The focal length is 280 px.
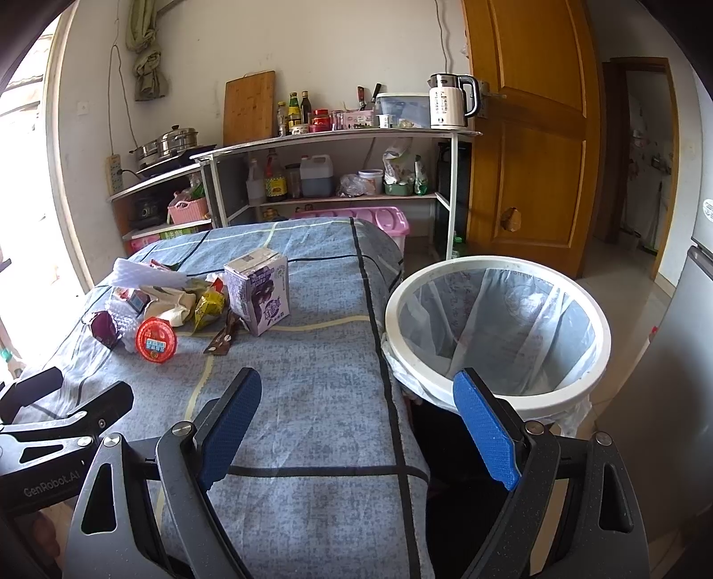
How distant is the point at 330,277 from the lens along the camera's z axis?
347mm

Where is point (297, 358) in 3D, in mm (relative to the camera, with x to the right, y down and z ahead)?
(-49, 50, 228)

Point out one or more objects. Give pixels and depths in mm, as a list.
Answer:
- lined bin (497, 330): 351 mm

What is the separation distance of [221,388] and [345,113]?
1.35m

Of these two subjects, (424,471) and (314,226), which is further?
(314,226)

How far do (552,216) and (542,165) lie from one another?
0.27 meters

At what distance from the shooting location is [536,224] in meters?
1.12

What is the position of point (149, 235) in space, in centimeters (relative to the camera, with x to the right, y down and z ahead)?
(-111.2, -34.9, 115.0)

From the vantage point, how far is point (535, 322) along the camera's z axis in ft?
0.99

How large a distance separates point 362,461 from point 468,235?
1.25 metres

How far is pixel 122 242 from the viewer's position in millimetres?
1107

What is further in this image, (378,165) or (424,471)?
(378,165)

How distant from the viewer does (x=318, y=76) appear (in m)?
1.08

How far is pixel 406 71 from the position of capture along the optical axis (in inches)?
41.28

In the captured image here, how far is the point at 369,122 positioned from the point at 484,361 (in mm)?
1234

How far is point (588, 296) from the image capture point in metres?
0.22

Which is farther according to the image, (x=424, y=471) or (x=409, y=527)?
(x=424, y=471)

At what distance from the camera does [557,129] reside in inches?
32.58
